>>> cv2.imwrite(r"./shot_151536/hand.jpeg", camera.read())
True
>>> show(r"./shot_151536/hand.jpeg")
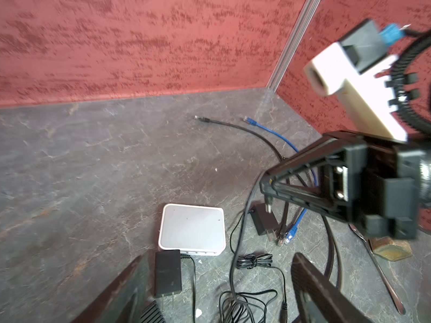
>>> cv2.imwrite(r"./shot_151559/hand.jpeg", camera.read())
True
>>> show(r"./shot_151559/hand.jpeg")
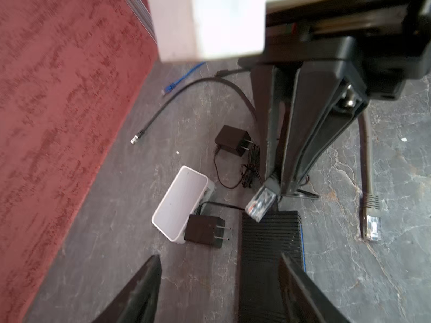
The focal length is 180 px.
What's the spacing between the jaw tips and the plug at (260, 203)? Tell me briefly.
Looks like 0.049 m.
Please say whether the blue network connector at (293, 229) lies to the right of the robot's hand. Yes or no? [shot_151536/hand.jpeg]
yes
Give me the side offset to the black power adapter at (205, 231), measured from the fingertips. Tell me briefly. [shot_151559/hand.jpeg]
Around 0.017 m left.
